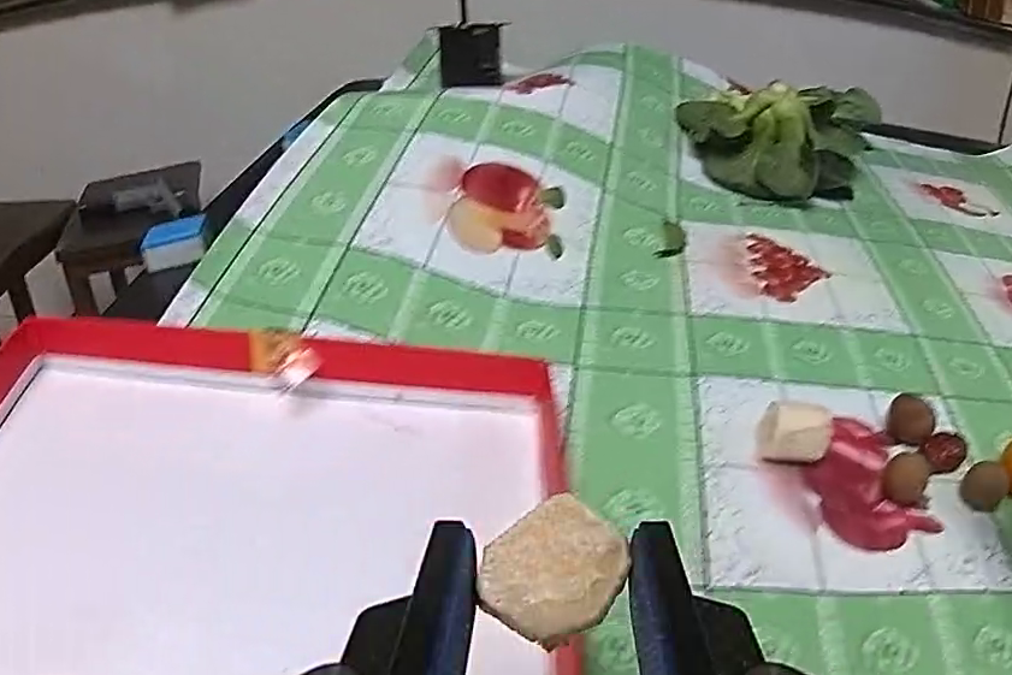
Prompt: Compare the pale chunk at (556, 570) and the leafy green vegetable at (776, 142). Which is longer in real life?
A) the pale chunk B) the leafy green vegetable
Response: B)

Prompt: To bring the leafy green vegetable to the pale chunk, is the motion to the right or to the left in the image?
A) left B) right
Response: A)

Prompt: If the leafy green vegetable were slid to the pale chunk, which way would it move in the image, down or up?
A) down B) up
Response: A)

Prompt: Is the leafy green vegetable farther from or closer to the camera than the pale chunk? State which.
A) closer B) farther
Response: B)

